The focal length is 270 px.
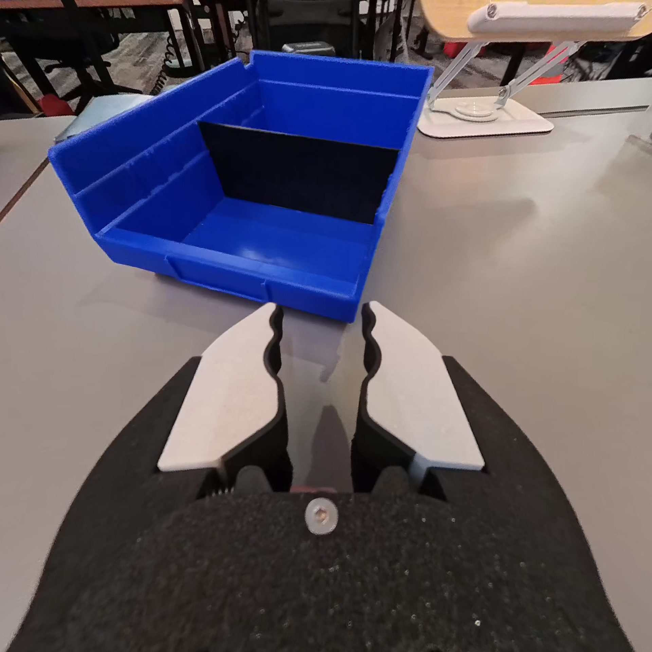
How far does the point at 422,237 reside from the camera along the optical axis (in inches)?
11.23

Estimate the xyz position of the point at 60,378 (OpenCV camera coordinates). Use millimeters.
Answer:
(-186, 37, 192)

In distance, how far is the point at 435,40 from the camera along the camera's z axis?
12.455ft

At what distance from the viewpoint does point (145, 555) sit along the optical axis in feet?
0.145

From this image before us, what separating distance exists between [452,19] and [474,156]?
151mm

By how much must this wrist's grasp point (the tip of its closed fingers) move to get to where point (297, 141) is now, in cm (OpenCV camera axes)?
(-2.4, -15.4, 10.1)

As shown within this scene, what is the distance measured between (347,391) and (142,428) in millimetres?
136

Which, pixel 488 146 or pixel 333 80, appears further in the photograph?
pixel 488 146

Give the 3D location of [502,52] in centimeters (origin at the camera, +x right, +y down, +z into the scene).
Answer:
(222.7, -344.2, 344.7)

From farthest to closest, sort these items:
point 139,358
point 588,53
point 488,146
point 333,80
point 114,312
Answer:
point 588,53 → point 488,146 → point 333,80 → point 114,312 → point 139,358

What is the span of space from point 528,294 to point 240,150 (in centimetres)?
30.0

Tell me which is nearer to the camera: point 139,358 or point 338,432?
point 338,432

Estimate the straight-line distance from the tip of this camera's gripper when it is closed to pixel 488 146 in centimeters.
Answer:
45.1

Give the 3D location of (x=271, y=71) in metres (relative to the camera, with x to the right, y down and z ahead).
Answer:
(-0.065, -0.303, 0.326)

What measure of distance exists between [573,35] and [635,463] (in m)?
0.490

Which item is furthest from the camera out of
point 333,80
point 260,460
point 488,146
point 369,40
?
point 369,40

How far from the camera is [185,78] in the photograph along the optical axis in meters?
2.702

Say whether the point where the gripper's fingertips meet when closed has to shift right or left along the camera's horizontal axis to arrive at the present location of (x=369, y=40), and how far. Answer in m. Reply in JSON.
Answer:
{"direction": "right", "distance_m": 0.275}

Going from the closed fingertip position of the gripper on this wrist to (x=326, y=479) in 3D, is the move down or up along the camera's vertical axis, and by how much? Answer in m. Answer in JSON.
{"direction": "down", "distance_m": 0.098}

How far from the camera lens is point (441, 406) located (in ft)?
0.245

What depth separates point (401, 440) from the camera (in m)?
0.066

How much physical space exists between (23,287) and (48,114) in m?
2.279

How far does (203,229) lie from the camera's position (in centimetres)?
28.7

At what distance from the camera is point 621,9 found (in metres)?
0.316

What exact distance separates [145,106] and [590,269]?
412mm

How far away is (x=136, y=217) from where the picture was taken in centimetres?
22.5

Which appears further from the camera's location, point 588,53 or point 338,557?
point 588,53
